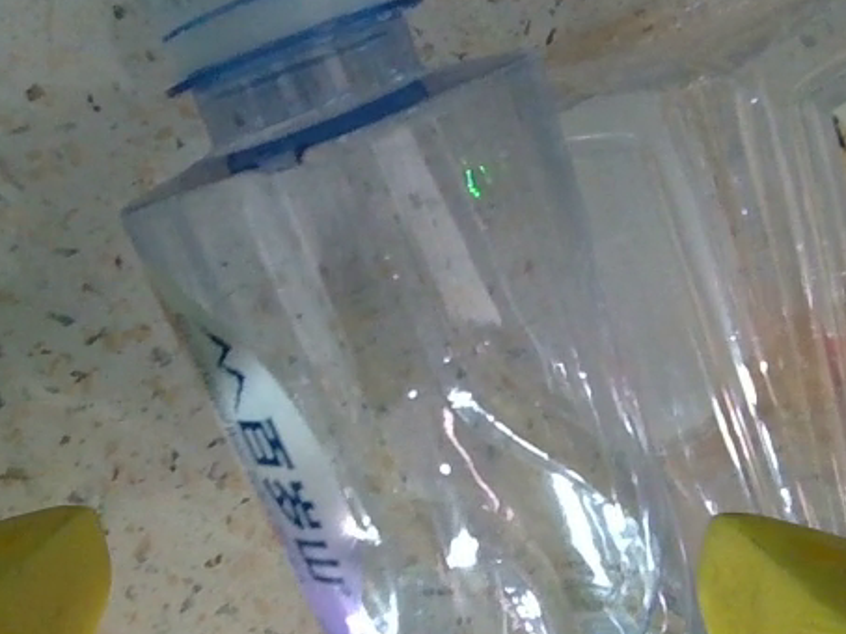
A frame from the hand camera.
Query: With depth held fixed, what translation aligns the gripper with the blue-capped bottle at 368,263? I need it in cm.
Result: It needs 0.4 centimetres left and 4.0 centimetres up.
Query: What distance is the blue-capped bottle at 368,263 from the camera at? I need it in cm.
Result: Its depth is about 7.5 centimetres.
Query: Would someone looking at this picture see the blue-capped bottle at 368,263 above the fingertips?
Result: Yes.
